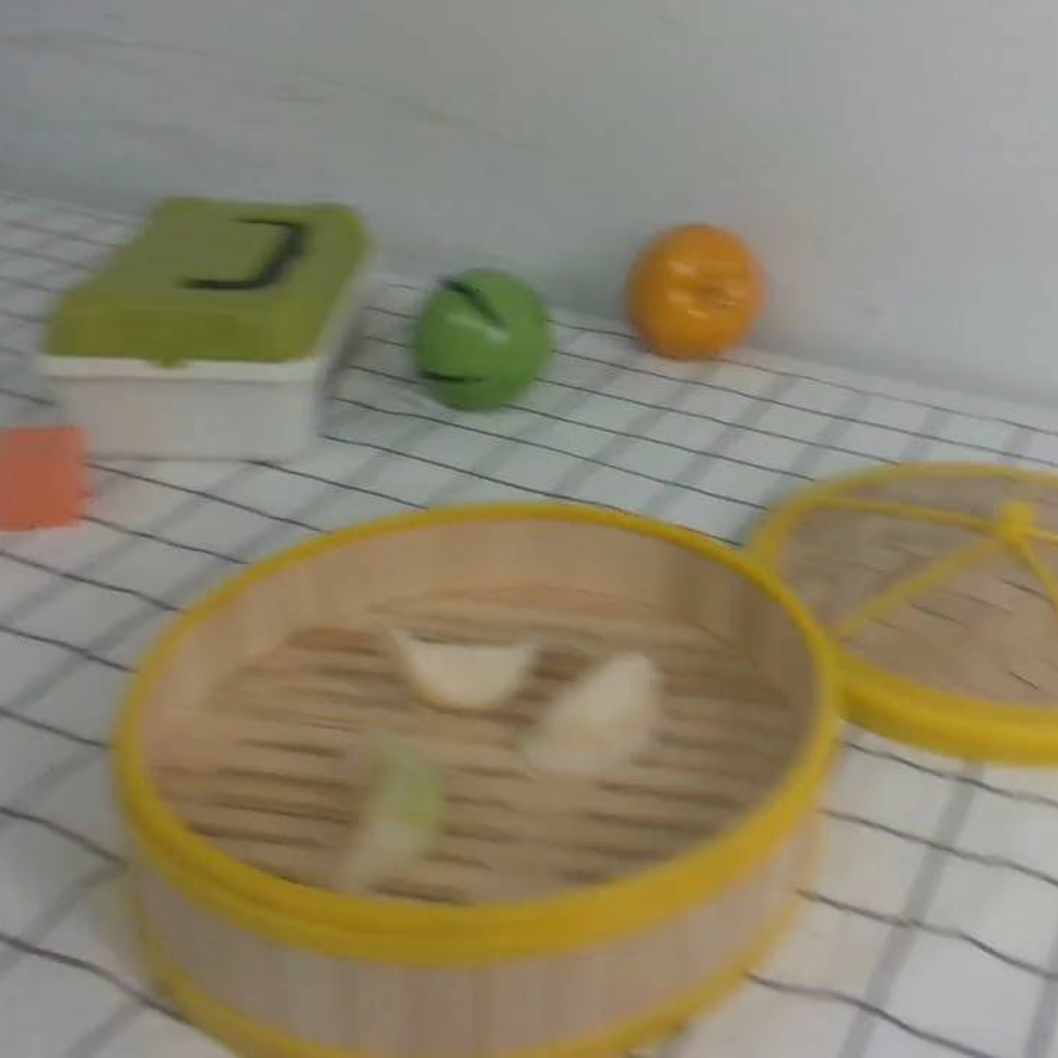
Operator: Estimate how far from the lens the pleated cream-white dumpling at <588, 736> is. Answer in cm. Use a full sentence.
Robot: The range from the camera to the pleated cream-white dumpling at <588, 736> is 43.7 centimetres.
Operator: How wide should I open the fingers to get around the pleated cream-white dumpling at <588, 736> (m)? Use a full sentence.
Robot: The pleated cream-white dumpling at <588, 736> is approximately 0.033 metres in width.
